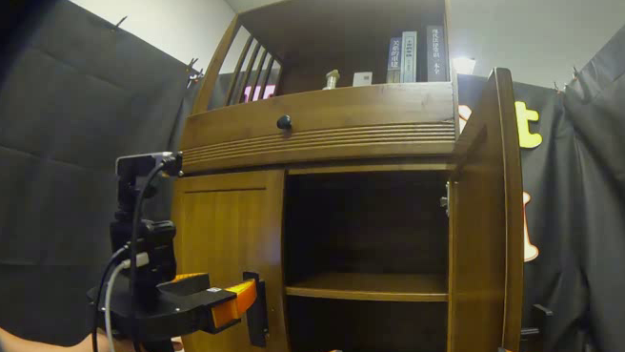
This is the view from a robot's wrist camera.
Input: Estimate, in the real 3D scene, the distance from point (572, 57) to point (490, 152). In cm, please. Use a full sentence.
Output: The real-world distance between point (572, 57) and point (490, 152) is approximately 156.4 centimeters.
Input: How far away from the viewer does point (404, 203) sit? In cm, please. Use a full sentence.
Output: The range from the camera to point (404, 203) is 77.4 centimeters.
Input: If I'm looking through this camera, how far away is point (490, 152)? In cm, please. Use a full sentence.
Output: Along the camera's viewing axis, point (490, 152) is 17.5 centimeters out.
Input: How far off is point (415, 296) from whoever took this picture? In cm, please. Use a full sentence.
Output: The z-distance from the camera to point (415, 296) is 41.0 centimeters.
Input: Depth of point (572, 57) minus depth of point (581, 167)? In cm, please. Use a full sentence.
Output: Along the depth axis, point (572, 57) lies beyond point (581, 167) by 21.5 centimeters.
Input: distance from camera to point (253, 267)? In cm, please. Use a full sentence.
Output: Measured from the camera, point (253, 267) is 50.0 centimeters away.
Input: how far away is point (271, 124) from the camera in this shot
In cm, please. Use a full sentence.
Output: In this image, the depth of point (271, 124) is roughly 55.4 centimeters.
